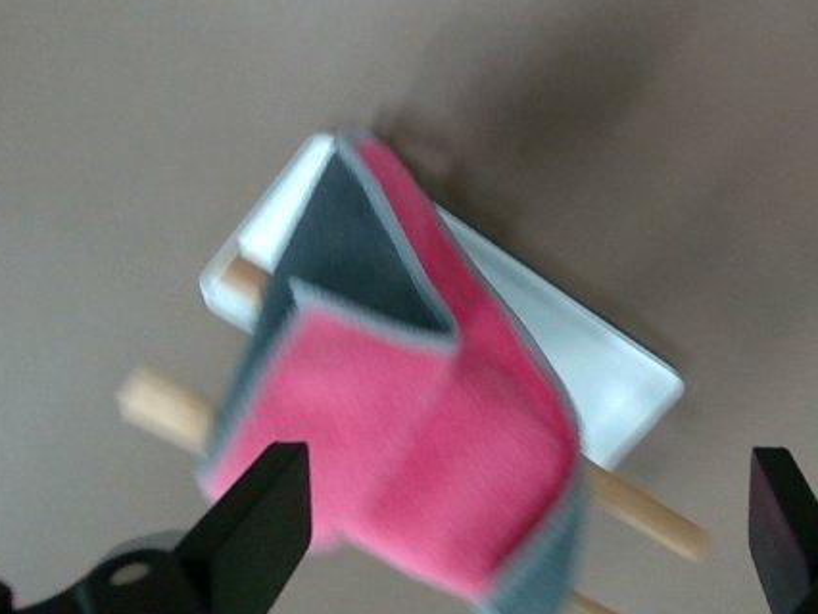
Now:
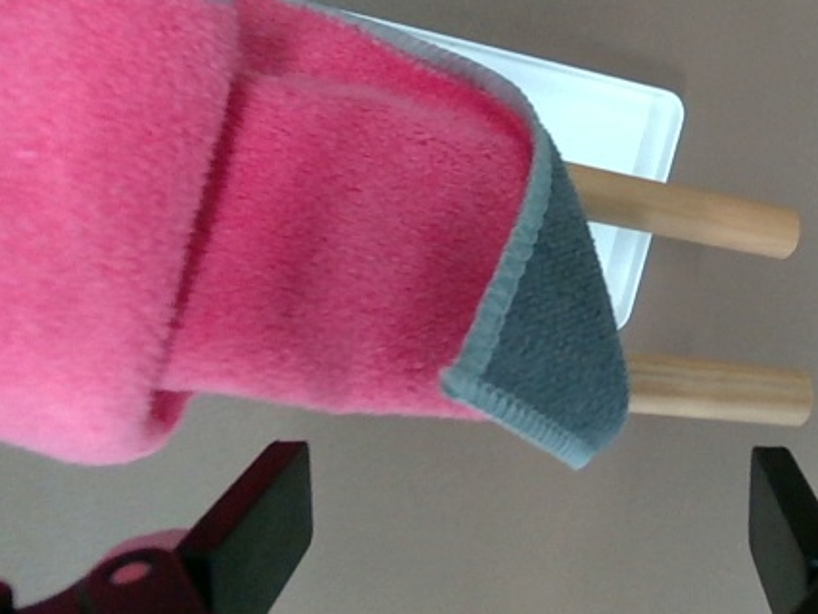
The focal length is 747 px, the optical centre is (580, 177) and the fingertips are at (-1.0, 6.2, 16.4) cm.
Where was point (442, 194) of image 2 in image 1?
[511, 470]
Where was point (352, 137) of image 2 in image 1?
[478, 420]
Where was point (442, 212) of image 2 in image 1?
[507, 480]
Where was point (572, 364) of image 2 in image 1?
[545, 612]
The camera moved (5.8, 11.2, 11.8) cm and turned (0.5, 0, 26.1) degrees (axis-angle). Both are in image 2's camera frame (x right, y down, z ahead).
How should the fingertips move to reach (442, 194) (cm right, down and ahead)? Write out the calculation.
Same point in image 1: (511, 470)
Lens distortion: small
Corrected for the turn = (511, 470) rotated by (-0.5, 0, -26.1) degrees = (649, 478)
Parallax in y = 478 - 194 = 284 px
Pixels from centre = 478 - 177 = 301 px
Depth = (focal length * move down - pixels from centre * move ahead) / parallax = (747 * 11.2 - 301 * 11.8) / 284 = (8366.4 - 3551.8) / 284 = 4814.6 / 284 = 17.0 cm
Right of the camera = (x - centre x) * depth / focal length = (442 - 580) * 17.0 / 747 = -3.1 cm
Down from the camera = (y - centre y) * depth / focal length = (194 - 177) * 17.0 / 747 = 0.4 cm
Offset = (right, down, depth) - fingertips = (-3.1, 0.4, 17.0) - (-1.0, 6.2, 16.4) = (-2.1, -5.8, 0.6) cm
Would the fingertips close on that exact spot? no
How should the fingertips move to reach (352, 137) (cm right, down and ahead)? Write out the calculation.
Same point in image 1: (478, 420)
Lens distortion: small
Corrected for the turn = (478, 420) rotated by (-0.5, 0, -26.1) degrees = (597, 447)
Parallax in y = 447 - 137 = 310 px
Pixels from centre = 447 - 177 = 270 px
Depth = (focal length * move down - pixels from centre * move ahead) / parallax = (747 * 11.2 - 270 * 11.8) / 310 = (8366.4 - 3186) / 310 = 5180.4 / 310 = 16.7 cm
Right of the camera = (x - centre x) * depth / focal length = (352 - 580) * 16.7 / 747 = -5.1 cm
Down from the camera = (y - centre y) * depth / focal length = (137 - 177) * 16.7 / 747 = -0.9 cm
Offset = (right, down, depth) - fingertips = (-5.1, -0.9, 16.7) - (-1.0, 6.2, 16.4) = (-4.1, -7.1, 0.3) cm
Would the fingertips close on that exact spot? no
